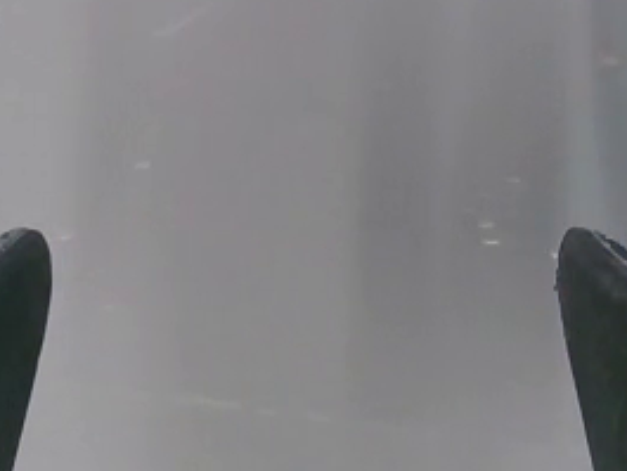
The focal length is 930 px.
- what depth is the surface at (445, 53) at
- ~270 millimetres.
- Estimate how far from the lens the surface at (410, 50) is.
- ~273 millimetres.
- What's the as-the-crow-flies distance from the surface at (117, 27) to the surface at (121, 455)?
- ~135 millimetres.
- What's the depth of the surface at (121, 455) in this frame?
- ~297 millimetres.
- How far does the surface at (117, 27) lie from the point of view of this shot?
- ~297 millimetres.
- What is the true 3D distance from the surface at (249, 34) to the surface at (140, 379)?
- ~112 millimetres.
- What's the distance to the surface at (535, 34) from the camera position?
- ~263 millimetres.
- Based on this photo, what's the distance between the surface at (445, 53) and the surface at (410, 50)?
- ~11 millimetres.
